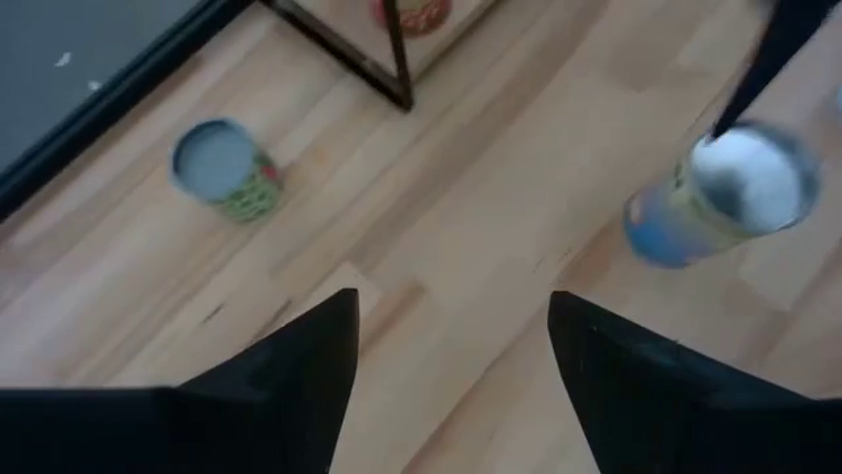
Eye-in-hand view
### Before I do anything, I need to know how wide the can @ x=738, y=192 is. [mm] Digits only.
62

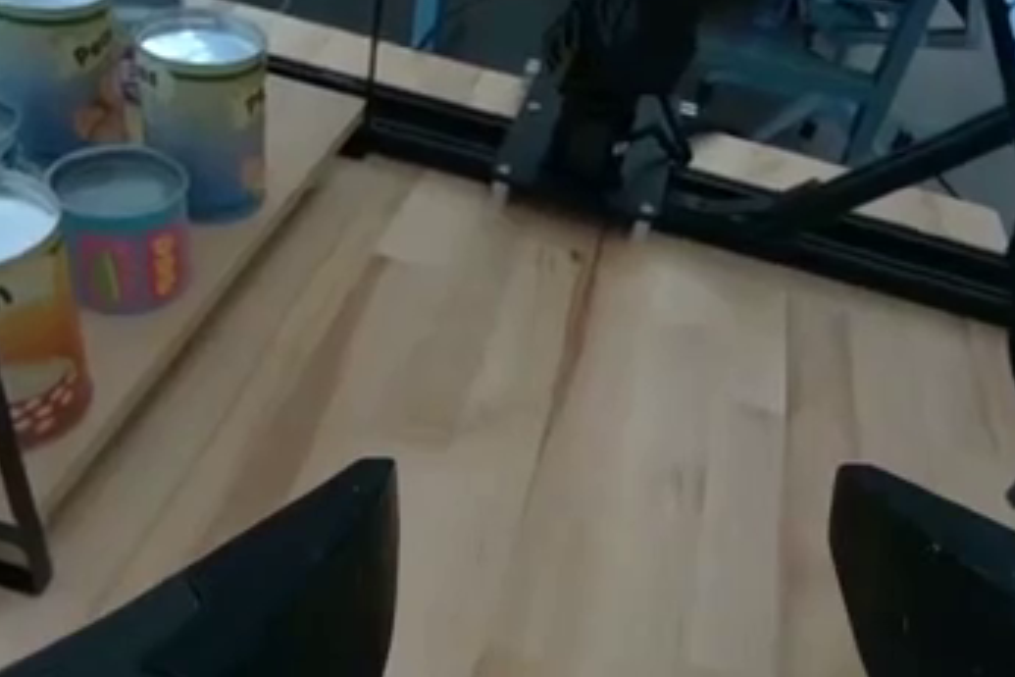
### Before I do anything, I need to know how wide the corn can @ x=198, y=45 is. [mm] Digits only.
60

